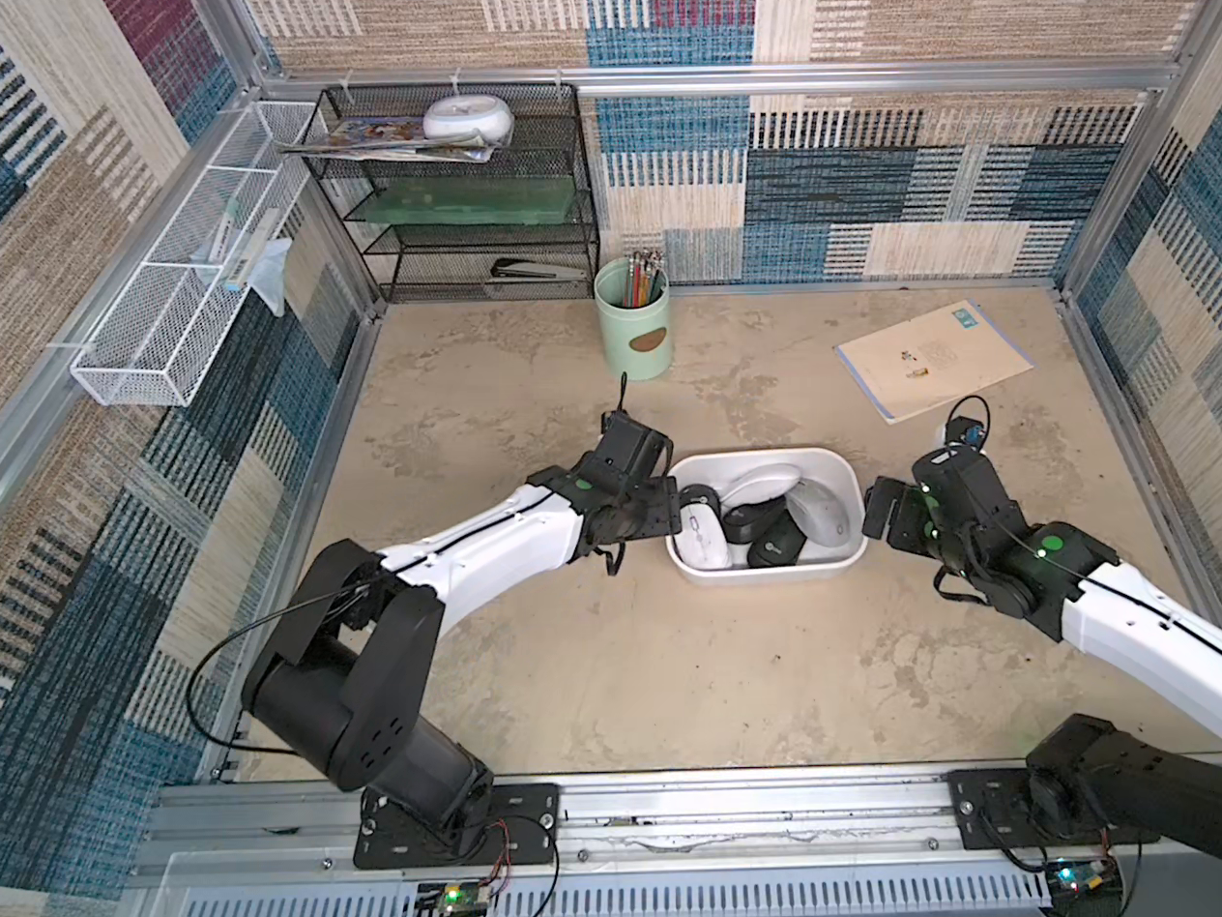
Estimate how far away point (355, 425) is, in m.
1.074
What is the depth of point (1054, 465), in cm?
102.1
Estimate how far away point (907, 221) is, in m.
1.173
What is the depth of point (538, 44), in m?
0.930
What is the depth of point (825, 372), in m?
1.122
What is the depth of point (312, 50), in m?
0.928
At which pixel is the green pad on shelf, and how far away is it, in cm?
(392, 201), 100.7 cm
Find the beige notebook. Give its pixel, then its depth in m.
(910, 369), 1.122 m
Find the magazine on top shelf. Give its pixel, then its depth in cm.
(353, 136), 92.9 cm
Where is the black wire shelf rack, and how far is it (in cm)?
(464, 192), 109.6 cm
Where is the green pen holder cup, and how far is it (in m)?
(634, 300), 1.033 m
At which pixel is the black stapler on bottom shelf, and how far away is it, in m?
(506, 268), 1.117 m
